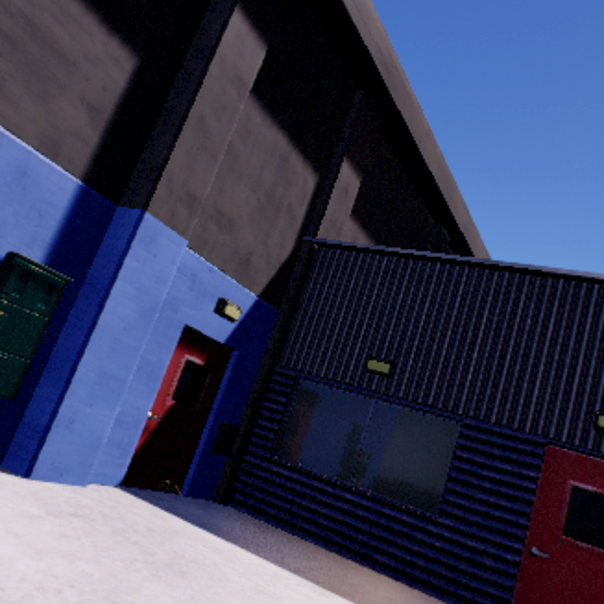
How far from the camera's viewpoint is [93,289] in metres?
7.61

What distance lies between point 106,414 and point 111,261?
1998 millimetres

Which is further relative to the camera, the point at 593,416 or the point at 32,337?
the point at 593,416

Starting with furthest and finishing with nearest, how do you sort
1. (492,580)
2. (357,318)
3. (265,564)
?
(357,318) → (492,580) → (265,564)

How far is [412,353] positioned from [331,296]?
1.97m

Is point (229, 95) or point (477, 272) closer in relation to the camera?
point (229, 95)

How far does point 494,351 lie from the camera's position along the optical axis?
9.21 metres

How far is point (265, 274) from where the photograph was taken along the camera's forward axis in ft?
34.6

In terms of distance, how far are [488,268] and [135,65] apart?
20.3 ft

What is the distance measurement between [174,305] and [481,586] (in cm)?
583

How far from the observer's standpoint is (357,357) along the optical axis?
1026cm

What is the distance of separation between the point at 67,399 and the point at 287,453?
4.31 m

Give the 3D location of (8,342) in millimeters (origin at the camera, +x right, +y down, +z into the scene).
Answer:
(-3336, 452, 6790)

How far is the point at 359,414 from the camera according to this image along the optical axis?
32.8 ft

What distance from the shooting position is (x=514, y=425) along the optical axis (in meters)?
8.70

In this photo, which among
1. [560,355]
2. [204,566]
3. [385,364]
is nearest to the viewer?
[204,566]

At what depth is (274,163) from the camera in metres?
10.2

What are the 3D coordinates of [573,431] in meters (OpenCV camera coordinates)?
(3.82, 1.81, 8.32)

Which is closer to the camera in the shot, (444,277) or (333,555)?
(333,555)

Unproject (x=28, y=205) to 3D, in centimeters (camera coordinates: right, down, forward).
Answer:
(-319, -113, 692)

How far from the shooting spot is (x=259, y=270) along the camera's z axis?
34.1 feet

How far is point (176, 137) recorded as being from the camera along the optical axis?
8.00 meters

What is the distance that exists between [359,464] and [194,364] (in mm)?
3125
